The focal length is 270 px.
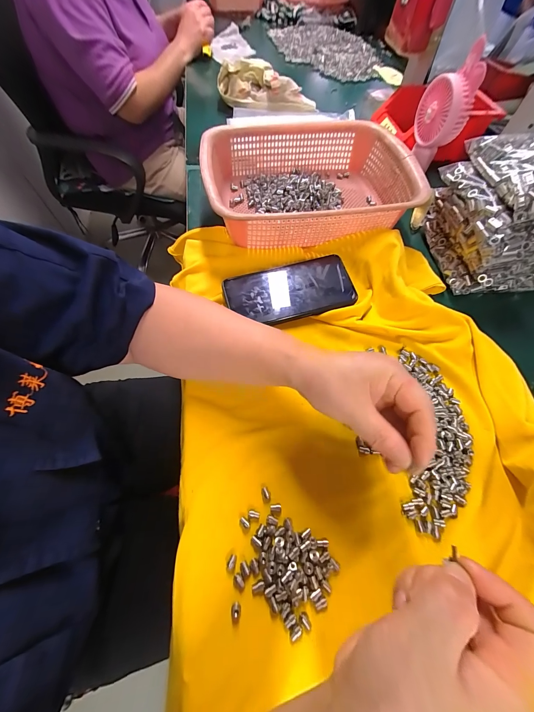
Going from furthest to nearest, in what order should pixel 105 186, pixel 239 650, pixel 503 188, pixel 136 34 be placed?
pixel 105 186 → pixel 136 34 → pixel 503 188 → pixel 239 650

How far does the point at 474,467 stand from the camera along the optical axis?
0.267m

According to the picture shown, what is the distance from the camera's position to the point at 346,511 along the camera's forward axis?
24.7 centimetres

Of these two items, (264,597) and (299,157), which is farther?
(299,157)

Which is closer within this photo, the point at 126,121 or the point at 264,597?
the point at 264,597

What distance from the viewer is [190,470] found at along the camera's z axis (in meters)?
0.258

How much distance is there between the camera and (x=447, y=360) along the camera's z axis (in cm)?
31.5

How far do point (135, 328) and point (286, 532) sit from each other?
0.772 ft

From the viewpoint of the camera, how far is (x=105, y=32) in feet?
1.936

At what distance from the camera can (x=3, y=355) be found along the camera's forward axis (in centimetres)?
16.1

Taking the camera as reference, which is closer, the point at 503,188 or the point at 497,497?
the point at 497,497

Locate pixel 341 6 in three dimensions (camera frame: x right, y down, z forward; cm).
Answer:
(26.3, -123.6, 93.8)

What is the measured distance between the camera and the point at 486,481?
0.865ft

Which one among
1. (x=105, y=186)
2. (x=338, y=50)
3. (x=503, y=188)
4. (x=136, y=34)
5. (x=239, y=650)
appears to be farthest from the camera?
(x=105, y=186)

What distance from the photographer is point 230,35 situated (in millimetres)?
785

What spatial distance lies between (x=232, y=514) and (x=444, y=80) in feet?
1.890

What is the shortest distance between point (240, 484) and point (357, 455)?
0.121m

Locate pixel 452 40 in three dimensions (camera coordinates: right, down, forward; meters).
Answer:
(0.351, -0.599, 0.504)

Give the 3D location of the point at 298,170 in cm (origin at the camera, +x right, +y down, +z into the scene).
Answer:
(5.5, -32.7, 46.7)

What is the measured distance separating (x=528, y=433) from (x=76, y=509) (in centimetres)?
42.8

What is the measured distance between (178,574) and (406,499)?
0.703ft

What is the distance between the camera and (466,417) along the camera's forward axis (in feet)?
0.954

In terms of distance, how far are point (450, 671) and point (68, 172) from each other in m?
1.297
